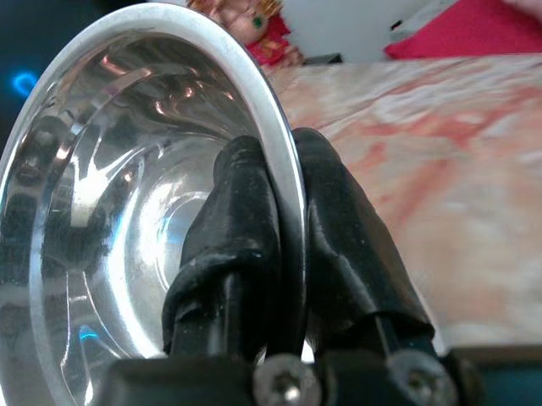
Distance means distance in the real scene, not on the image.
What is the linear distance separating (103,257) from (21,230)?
0.035 m

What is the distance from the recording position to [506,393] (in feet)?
0.163

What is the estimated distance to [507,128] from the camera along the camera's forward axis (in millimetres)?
276

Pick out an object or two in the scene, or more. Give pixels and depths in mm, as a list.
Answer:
- steel bowl (127, 203): 147 mm

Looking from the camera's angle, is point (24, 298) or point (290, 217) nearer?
point (290, 217)

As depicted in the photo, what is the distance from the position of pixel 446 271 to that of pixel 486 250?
27mm

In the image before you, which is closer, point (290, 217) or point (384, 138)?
point (290, 217)

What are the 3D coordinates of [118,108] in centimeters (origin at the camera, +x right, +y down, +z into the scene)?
(-5.9, -3.5, 13.3)

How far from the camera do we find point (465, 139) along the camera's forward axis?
0.969ft

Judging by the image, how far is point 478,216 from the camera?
237 mm

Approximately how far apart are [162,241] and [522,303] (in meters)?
0.191

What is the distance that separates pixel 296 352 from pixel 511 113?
30.6cm

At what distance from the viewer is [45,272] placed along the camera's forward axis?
0.480ft

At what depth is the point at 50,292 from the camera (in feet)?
0.477

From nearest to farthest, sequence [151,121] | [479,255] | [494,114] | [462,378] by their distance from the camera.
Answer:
[462,378]
[151,121]
[479,255]
[494,114]

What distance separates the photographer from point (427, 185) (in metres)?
0.282

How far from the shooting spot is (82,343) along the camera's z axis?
142mm

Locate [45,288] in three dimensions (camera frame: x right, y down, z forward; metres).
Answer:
(-0.095, 0.038, 0.145)
